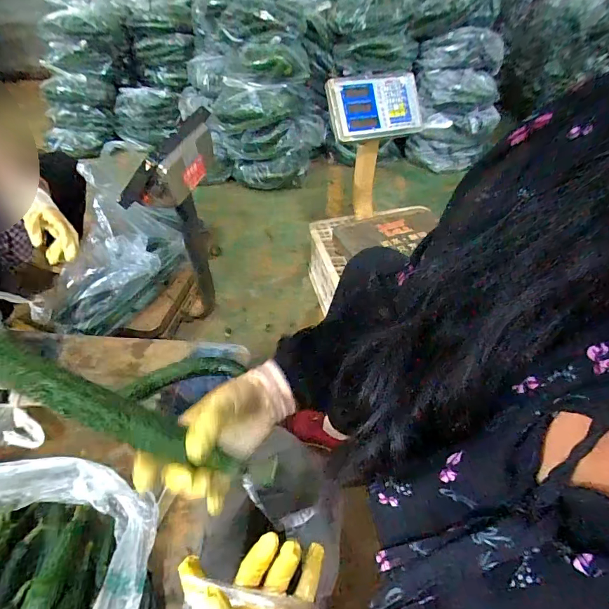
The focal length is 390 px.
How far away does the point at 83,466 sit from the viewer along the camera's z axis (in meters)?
0.464

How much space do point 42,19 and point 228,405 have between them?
93.57 inches

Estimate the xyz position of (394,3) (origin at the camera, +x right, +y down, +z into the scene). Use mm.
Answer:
(404, -1346, 1747)

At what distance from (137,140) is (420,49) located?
1487 millimetres

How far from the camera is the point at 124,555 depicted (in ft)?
1.374

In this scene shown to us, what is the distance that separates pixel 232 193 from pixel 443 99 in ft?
3.447

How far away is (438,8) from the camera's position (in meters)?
1.711

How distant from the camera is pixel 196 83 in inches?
74.51

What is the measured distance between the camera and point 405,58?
1775 mm

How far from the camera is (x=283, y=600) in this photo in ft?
1.123

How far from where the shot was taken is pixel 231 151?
1730mm

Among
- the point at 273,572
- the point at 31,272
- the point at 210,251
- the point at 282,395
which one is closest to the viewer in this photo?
the point at 273,572

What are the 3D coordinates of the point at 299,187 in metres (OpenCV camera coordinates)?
(-0.025, -0.564, 1.884)

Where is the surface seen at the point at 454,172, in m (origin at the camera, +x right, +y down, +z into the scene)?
(0.685, -0.602, 1.776)

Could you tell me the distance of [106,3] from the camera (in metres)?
2.006

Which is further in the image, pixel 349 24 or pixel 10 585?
pixel 349 24

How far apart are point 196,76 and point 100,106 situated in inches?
21.13

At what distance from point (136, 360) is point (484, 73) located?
6.198 feet

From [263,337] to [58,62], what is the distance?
1920mm

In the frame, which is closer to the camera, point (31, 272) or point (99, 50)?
point (31, 272)

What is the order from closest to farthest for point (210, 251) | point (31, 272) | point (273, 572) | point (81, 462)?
point (273, 572) < point (81, 462) < point (31, 272) < point (210, 251)

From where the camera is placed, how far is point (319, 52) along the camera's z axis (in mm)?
1670
